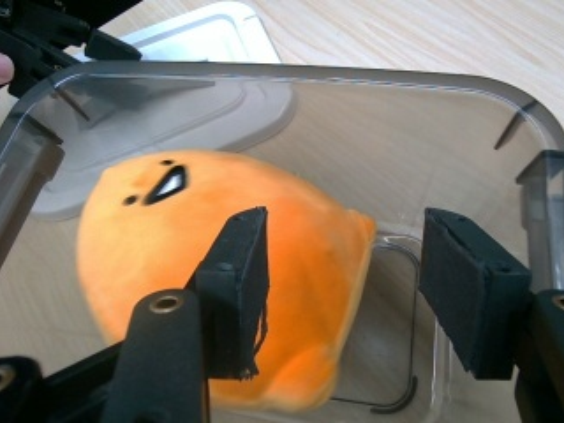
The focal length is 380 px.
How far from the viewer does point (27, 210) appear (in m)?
0.193

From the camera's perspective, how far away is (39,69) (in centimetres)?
26.6

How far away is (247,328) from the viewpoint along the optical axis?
0.259 ft

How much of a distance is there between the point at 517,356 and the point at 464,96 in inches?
4.27

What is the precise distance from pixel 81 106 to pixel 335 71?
12.8cm

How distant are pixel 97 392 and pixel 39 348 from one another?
25.7cm

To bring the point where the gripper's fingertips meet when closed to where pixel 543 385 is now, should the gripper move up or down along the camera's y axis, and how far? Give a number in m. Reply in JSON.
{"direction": "down", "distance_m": 0.024}

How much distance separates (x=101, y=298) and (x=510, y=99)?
0.572 feet

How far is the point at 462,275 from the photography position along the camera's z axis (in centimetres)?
7.8

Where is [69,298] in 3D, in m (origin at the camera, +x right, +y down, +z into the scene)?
(-0.151, 0.063, 0.286)

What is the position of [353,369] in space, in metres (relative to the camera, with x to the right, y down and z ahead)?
(0.044, 0.096, 0.230)

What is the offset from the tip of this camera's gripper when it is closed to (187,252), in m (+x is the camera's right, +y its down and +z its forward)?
(-0.053, 0.009, 0.034)

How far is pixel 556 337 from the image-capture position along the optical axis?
5.7cm

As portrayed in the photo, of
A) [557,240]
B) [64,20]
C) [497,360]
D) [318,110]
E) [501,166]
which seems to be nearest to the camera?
[497,360]

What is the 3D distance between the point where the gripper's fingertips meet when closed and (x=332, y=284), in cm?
5.9

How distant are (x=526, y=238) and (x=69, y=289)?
29.2cm

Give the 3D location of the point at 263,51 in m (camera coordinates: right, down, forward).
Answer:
(-0.016, -0.146, 0.351)

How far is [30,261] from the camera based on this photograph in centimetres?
30.5

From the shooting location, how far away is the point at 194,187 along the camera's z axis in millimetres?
169

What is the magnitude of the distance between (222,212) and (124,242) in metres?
0.041

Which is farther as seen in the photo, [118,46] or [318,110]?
[118,46]

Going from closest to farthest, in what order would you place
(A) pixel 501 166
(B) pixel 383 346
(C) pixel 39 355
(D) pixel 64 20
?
(A) pixel 501 166
(B) pixel 383 346
(C) pixel 39 355
(D) pixel 64 20

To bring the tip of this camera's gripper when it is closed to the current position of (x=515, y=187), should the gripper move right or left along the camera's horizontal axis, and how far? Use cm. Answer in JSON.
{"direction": "right", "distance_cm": 7.5}

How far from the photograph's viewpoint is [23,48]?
0.844 feet

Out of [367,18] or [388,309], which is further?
[367,18]

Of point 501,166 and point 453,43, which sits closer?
point 501,166

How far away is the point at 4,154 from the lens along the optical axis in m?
0.181
